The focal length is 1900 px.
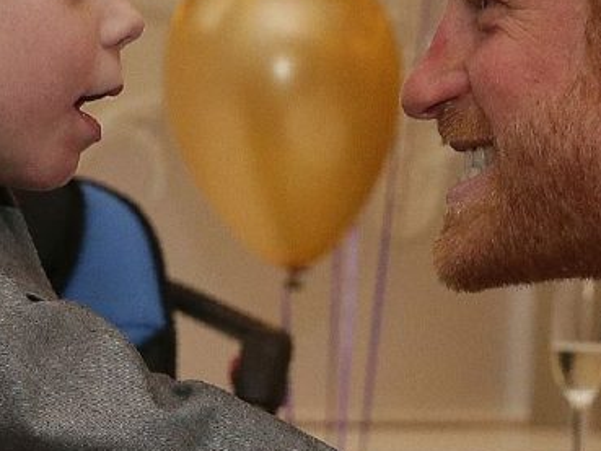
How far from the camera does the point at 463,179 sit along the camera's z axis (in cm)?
133

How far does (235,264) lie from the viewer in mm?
3502

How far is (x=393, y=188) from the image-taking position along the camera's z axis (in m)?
3.75

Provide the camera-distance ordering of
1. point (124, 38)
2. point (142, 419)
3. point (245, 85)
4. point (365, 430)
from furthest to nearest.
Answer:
point (365, 430), point (245, 85), point (124, 38), point (142, 419)

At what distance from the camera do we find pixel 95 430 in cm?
115

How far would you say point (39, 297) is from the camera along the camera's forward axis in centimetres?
129

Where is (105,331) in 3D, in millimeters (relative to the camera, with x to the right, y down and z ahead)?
(-124, 67, 1209)

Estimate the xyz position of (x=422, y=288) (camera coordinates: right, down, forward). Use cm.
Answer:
(25, 13, 395)

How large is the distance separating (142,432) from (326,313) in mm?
2573

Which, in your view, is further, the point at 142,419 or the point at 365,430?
the point at 365,430

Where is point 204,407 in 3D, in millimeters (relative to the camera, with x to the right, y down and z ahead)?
(-61, 115, 1200)

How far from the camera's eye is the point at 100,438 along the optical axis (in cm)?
115

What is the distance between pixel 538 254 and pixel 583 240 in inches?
1.3

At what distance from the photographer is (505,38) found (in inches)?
49.9

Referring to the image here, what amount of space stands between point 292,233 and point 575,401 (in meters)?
0.49

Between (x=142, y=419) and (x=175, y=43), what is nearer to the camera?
(x=142, y=419)

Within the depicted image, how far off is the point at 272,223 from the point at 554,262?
145cm

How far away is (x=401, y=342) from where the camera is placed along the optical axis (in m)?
3.91

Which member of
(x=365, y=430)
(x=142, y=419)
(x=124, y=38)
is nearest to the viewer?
(x=142, y=419)

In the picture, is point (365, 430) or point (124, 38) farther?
point (365, 430)

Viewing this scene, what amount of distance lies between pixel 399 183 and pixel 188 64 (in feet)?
3.95

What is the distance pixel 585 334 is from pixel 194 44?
0.71m

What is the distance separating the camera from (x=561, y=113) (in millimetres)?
1251
